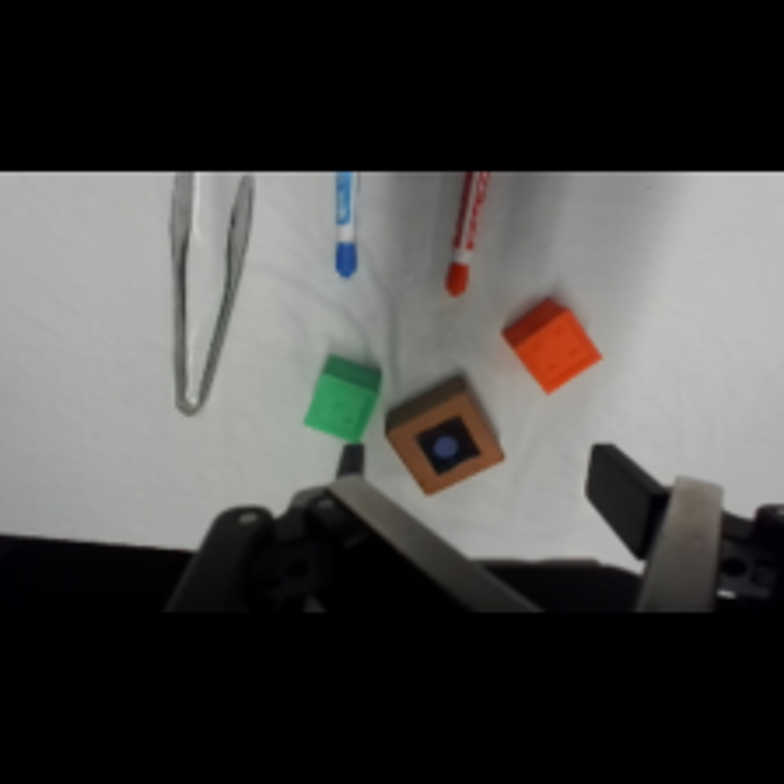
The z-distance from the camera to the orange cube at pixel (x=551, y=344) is 37.0 centimetres.
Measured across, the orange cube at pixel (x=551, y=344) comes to 5.6 centimetres.
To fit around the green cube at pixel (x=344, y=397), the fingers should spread 5.7 centimetres.
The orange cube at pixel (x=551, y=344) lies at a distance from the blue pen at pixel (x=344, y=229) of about 20.6 centimetres.
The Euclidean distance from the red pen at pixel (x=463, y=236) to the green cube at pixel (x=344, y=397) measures 18.0 centimetres.
